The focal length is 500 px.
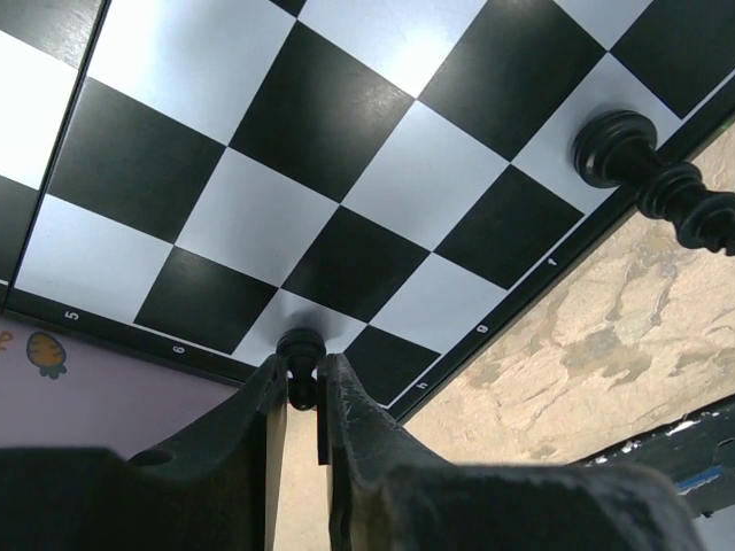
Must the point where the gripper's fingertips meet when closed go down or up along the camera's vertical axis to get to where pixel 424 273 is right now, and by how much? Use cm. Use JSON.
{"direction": "up", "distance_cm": 2.7}

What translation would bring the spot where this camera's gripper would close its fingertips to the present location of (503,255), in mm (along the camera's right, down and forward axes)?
(57, -32, 0)

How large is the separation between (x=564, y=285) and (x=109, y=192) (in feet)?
0.498

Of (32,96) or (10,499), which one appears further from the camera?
(32,96)

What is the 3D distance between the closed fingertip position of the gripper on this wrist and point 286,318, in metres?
0.015

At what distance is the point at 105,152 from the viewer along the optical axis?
0.107 metres

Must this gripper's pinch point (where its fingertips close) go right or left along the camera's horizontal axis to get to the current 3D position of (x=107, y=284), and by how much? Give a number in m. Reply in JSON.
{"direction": "left", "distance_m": 0.054}

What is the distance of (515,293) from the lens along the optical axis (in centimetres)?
15.8

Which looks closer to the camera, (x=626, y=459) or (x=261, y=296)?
(x=261, y=296)

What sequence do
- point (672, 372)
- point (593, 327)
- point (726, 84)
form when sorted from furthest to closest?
point (672, 372)
point (593, 327)
point (726, 84)

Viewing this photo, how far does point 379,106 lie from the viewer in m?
0.113

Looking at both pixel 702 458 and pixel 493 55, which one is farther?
pixel 702 458

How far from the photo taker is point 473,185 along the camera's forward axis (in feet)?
0.428

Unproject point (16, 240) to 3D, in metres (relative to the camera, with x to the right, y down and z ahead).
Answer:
(-0.088, -0.009, 0.117)

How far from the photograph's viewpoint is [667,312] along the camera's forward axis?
204 millimetres

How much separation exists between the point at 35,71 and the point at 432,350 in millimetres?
133

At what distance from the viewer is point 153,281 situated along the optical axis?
132 millimetres

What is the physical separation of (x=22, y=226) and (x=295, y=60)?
0.255 ft

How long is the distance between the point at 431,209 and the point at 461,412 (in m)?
0.123

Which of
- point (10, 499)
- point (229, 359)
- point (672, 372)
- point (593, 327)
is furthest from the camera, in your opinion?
point (672, 372)

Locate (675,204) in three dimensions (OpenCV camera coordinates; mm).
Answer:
(63, -14, 105)

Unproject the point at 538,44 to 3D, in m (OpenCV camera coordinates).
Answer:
(0.037, -0.051, 0.111)

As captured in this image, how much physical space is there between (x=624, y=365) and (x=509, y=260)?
4.37 inches

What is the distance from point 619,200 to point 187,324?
12.9 centimetres

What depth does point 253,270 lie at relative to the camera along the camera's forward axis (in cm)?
13.5

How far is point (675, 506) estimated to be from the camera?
0.109 feet

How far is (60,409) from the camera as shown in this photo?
127 millimetres
